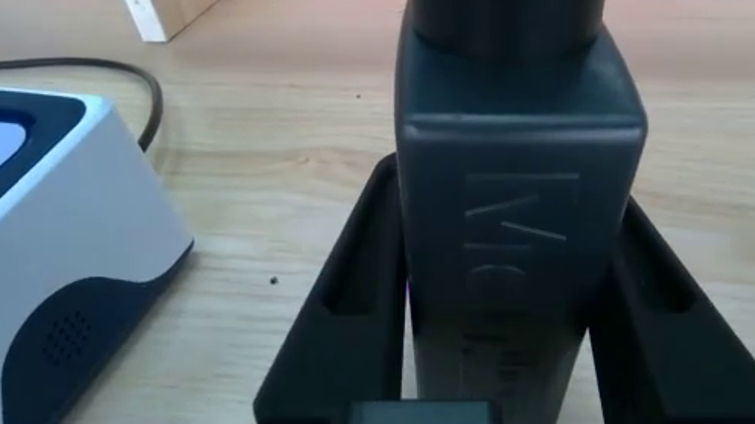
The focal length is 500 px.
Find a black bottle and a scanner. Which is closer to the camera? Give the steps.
Black bottle: pixel (515, 170), depth ≈ 6.9 cm
Scanner: pixel (46, 245), depth ≈ 12.9 cm
Depths: 6.9 < 12.9
Closer to the camera: black bottle
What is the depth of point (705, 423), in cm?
6.3
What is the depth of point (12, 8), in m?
0.380
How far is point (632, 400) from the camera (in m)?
0.075
